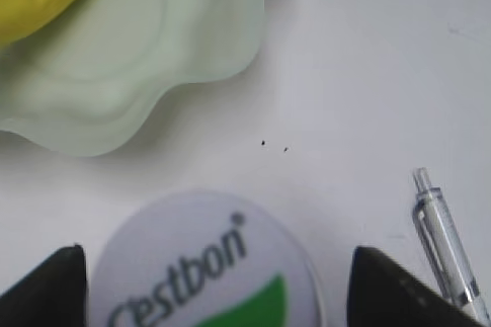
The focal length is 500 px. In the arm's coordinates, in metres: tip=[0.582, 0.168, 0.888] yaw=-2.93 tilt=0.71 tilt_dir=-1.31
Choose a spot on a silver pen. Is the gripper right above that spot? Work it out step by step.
Silver pen: at (447, 248)
Going straight down, the gripper lands at: (216, 294)
Offset right in the picture ≈ 0.106 m
Offset up in the picture ≈ 0.028 m
Picture right, in the arm's axes = (cos(yaw), sin(yaw)) = (cos(-2.93), sin(-2.93)) = (-0.978, -0.210)
Picture up, in the arm's axes = (-sin(yaw), cos(yaw)) = (0.210, -0.978)
Move = offset right × picture right + offset up × picture up = 0.106 × (-0.978, -0.210) + 0.028 × (0.210, -0.978) = (-0.098, -0.050) m
Goal = tip + move = (0.582, 0.168) + (-0.098, -0.050) = (0.484, 0.118) m
Length of the move = √((-0.098)² + (-0.050)²) = 0.110 m
Lined up (within 0.02 m)? 0.110 ≥ 0.02, so no
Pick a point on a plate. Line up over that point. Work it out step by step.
Plate: at (185, 36)
Going straight down, the gripper lands at: (216, 294)
Offset right in the picture ≈ -0.020 m
Offset up in the picture ≈ 0.142 m
Picture right, in the arm's axes = (cos(yaw), sin(yaw)) = (cos(-2.93), sin(-2.93)) = (-0.978, -0.210)
Picture up, in the arm's axes = (-sin(yaw), cos(yaw)) = (0.210, -0.978)
Move = offset right × picture right + offset up × picture up = -0.020 × (-0.978, -0.210) + 0.142 × (0.210, -0.978) = (0.049, -0.135) m
Goal = tip + move = (0.582, 0.168) + (0.049, -0.135) = (0.631, 0.033) m
Length of the move = √(0.049² + (-0.135)²) = 0.144 m
Lined up before moving (within 0.02 m)? 0.144 ≥ 0.02, so no
